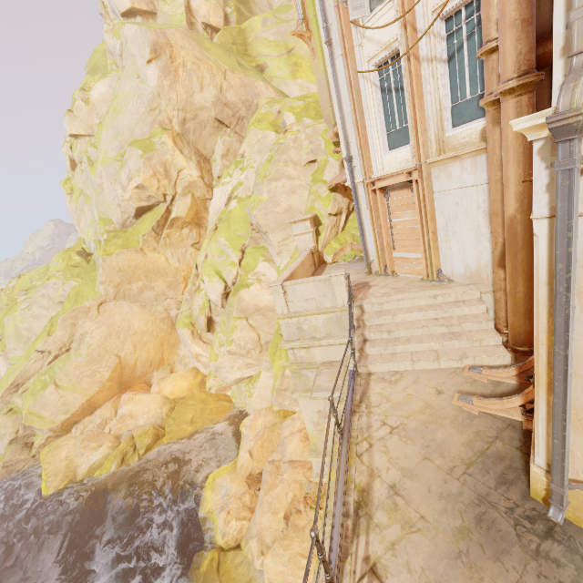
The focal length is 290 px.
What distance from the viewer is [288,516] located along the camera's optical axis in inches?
451

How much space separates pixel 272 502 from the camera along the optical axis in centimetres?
1212

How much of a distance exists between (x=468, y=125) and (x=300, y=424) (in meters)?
14.4

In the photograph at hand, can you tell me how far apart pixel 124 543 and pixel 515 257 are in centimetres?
1993

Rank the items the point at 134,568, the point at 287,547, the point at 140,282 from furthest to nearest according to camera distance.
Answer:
1. the point at 140,282
2. the point at 134,568
3. the point at 287,547

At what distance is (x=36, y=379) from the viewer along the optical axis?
63.4 ft

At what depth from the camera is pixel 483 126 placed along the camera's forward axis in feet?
23.6

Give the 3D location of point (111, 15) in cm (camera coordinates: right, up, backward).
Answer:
(-1531, 2346, -2481)

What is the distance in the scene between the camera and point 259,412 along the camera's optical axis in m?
18.1

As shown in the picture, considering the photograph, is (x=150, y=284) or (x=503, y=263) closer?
(x=503, y=263)

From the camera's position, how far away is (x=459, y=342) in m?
7.13

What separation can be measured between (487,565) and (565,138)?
4593 millimetres

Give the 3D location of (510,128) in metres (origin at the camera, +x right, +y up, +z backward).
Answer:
(4.12, 3.06, -5.48)

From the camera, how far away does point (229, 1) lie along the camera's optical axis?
25906mm

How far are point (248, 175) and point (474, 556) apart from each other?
1877 centimetres

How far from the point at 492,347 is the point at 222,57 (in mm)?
22572

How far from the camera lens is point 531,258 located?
6062 millimetres

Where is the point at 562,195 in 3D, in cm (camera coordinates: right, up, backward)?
(227, 80, -244)

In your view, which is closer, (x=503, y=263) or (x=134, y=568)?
(x=503, y=263)

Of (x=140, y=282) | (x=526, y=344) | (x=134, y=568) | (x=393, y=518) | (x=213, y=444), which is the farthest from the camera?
(x=140, y=282)

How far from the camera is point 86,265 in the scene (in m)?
20.7

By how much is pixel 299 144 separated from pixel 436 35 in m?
9.14

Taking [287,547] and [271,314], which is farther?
[271,314]
